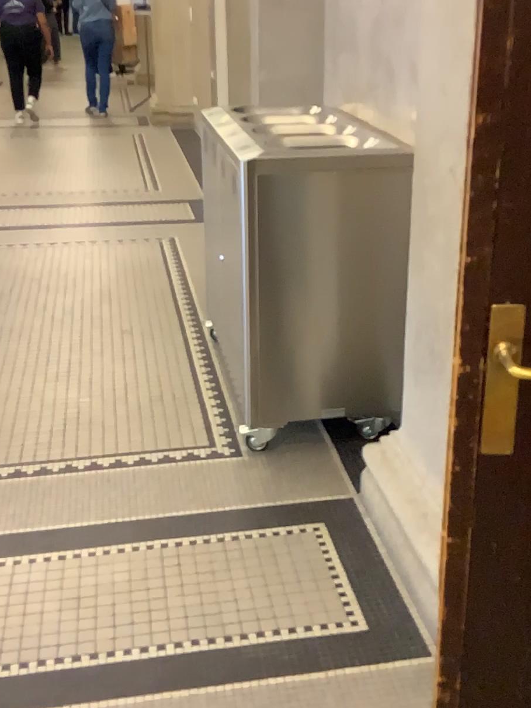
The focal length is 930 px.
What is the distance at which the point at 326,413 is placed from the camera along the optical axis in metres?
3.13

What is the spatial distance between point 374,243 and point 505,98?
1.71m

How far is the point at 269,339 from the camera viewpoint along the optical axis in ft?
9.71

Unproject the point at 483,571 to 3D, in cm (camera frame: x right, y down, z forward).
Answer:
(34, 34, 146)

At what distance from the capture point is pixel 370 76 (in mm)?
3276

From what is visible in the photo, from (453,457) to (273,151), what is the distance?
1642 millimetres

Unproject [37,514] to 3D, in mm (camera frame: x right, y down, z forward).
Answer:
(-678, 477, 2812)

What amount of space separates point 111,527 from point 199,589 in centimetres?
39

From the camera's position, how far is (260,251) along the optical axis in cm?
284

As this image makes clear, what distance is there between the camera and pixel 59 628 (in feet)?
7.66

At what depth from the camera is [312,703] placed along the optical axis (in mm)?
2087

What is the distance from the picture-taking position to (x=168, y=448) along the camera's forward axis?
319 centimetres

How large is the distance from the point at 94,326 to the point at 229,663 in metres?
2.35

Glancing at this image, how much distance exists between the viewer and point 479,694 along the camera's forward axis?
1554 millimetres

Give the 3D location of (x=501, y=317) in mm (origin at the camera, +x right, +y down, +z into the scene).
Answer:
(327, -51, 1276)

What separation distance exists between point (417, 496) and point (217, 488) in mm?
806

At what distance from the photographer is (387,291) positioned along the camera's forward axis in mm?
2937
